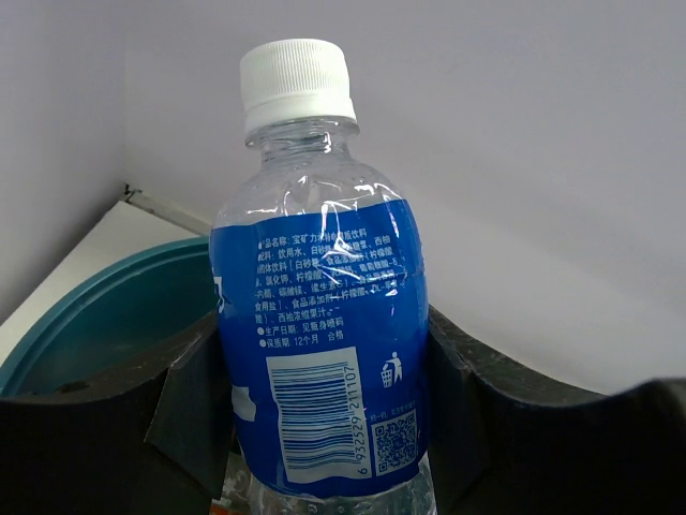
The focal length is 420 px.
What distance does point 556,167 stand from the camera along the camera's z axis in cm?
46.6

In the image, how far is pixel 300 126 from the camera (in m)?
0.110

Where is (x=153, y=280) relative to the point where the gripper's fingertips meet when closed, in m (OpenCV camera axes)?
(-0.113, -0.006, 0.110)

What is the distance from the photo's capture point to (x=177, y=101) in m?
0.510

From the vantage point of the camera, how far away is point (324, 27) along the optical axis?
1.364 ft

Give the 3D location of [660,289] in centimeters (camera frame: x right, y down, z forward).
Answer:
(41.7, 3.4, 55.0)

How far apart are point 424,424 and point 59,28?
463mm

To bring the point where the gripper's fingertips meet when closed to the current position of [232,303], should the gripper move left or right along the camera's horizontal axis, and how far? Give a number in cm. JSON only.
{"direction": "left", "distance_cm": 2.2}

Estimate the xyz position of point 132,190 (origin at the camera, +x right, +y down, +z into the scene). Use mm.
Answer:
(-321, -110, 625)

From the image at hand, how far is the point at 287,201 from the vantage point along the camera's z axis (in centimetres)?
10.0

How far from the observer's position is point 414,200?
53.9 centimetres

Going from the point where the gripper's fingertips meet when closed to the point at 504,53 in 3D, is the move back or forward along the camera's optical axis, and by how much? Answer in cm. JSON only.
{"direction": "forward", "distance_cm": 24.9}

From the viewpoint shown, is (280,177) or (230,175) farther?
(230,175)

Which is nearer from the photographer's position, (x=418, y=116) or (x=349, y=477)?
(x=349, y=477)

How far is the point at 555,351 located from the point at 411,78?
0.501 metres

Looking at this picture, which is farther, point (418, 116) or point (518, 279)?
point (518, 279)

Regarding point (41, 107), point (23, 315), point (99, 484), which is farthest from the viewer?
point (23, 315)

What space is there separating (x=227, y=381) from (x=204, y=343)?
0.016m

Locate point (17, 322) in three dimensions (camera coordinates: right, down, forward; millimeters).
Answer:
(-359, 64, 454)

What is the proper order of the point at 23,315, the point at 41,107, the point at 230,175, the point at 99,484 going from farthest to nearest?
the point at 230,175
the point at 23,315
the point at 41,107
the point at 99,484

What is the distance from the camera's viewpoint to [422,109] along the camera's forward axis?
1.489 ft

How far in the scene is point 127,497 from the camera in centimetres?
6.8

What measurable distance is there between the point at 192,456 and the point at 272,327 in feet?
0.104

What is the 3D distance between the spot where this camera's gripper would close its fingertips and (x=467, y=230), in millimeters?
441

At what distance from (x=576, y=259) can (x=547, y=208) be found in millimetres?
95

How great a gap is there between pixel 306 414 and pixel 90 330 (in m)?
0.192

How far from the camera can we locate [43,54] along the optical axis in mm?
370
